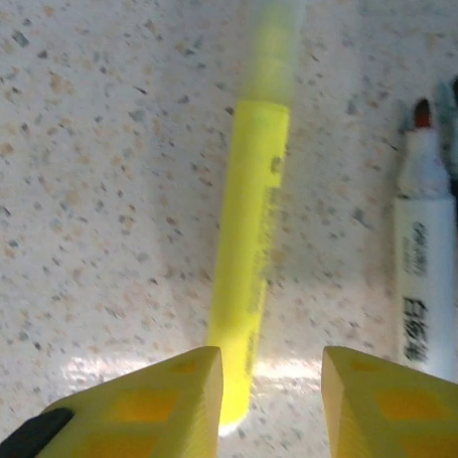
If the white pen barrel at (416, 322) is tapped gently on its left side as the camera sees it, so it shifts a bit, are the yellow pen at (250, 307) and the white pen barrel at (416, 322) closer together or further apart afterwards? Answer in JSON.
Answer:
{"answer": "further apart"}
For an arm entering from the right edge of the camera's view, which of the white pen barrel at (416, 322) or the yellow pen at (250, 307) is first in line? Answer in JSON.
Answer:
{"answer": "the white pen barrel"}
